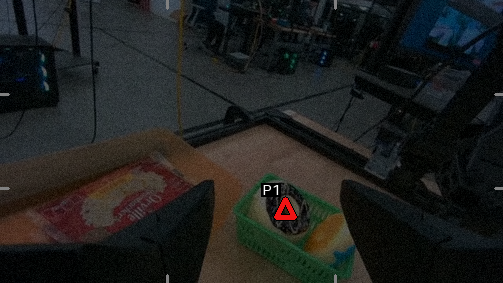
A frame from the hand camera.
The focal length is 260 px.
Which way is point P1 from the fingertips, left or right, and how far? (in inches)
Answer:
1.1 inches to the right.
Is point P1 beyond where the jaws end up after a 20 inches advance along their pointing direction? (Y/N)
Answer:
N.
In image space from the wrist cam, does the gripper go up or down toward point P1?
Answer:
Down.
